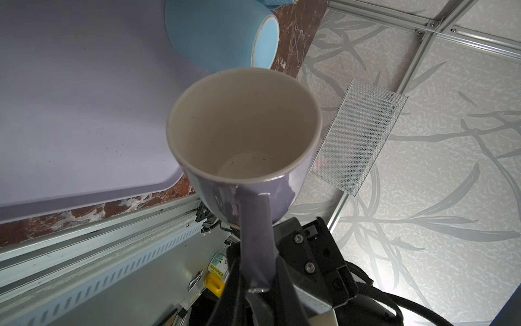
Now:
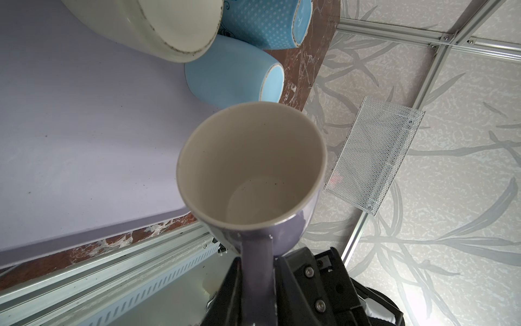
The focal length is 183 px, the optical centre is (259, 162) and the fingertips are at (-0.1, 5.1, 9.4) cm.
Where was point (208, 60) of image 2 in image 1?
[193, 6]
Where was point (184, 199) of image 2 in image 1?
[176, 157]
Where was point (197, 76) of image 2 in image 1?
[179, 25]
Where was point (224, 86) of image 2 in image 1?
[212, 42]
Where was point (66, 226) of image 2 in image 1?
[18, 193]
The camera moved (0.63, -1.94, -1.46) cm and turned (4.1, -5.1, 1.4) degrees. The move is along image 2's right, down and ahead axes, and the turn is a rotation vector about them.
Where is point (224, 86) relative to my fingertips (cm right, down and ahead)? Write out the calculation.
In image 1: (212, 42)
Lens distortion: small
Corrected for the turn = (212, 42) rotated by (-4.1, 5.1, -1.4) degrees = (228, 63)
Disparity in y = 63 - 86 = -23 px
Pixels from centre = 63 - 162 = -99 px
Depth = (focal length · move down - pixels from centre · move ahead) / disparity = (183 · (-1.94) - (-99) · (-1.46)) / (-23) = (-355.02 - 144.54) / (-23) = -499.56 / (-23) = 21.7 cm
Right of the camera ≈ -4.2 cm
Down from the camera ≈ -8.4 cm
Offset = (right, down, depth) - fingertips = (-4.2, -8.4, 21.7) - (-0.1, 5.1, 9.4) = (-4.1, -13.5, 12.3) cm
Would the fingertips close on that exact spot? no
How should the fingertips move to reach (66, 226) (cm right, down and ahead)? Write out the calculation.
In image 1: (18, 193)
Lens distortion: small, but non-square pixels can throw off triangulation
Estimated depth ≈ 17.9 cm
Right of the camera ≈ -19.0 cm
Down from the camera ≈ 5.9 cm
Offset = (right, down, depth) - fingertips = (-19.0, 5.9, 17.9) - (-0.1, 5.1, 9.4) = (-18.9, 0.8, 8.5) cm
Would the fingertips close on that exact spot? no
